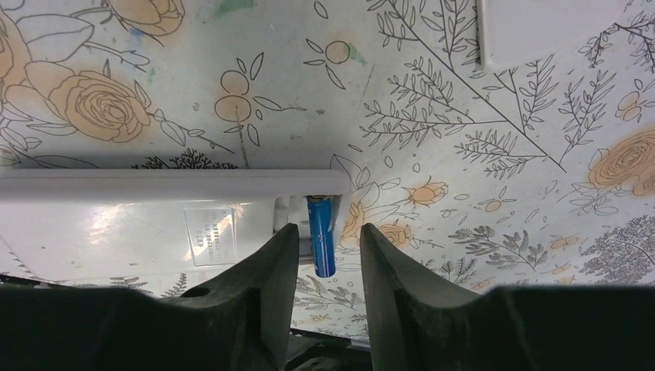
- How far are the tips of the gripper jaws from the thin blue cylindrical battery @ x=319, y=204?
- 1.5 centimetres
